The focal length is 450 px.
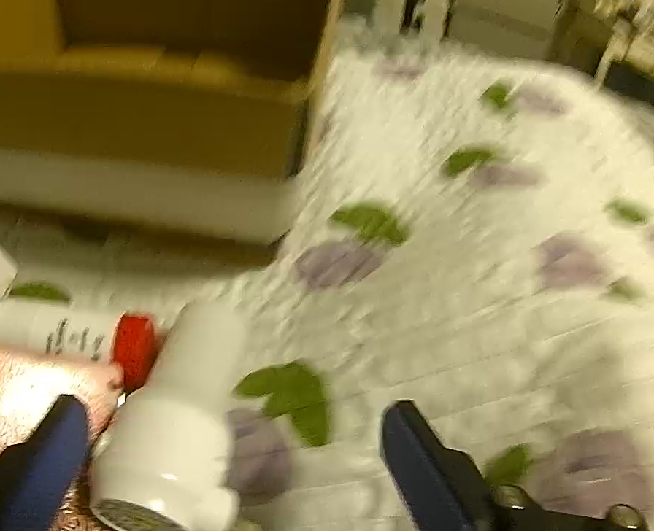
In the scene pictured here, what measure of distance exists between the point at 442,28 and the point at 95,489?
166.2 centimetres

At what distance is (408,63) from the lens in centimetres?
35.1

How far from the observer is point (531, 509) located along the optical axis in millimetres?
71

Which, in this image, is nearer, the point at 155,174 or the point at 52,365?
the point at 52,365

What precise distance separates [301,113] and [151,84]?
51 mm

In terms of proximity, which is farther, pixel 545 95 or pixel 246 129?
pixel 545 95

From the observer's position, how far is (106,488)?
107mm

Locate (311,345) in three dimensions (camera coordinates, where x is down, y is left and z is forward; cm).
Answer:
(3.2, 0.6, 18.2)

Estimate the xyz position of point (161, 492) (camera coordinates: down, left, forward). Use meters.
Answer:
(0.065, 0.045, 0.110)

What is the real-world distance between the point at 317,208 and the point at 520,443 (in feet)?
0.532

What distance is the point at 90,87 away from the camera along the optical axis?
133 mm

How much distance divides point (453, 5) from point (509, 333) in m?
1.571

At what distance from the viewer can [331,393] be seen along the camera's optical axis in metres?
0.161

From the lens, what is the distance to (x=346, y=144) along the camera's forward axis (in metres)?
0.281

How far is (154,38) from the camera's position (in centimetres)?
29.2

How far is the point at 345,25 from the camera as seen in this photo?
0.388 meters

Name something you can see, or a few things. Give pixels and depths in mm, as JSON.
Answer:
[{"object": "notebook", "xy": [12, 397], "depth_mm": 122}, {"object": "bottle", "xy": [179, 427], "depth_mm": 128}]

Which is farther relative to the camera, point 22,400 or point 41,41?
point 41,41
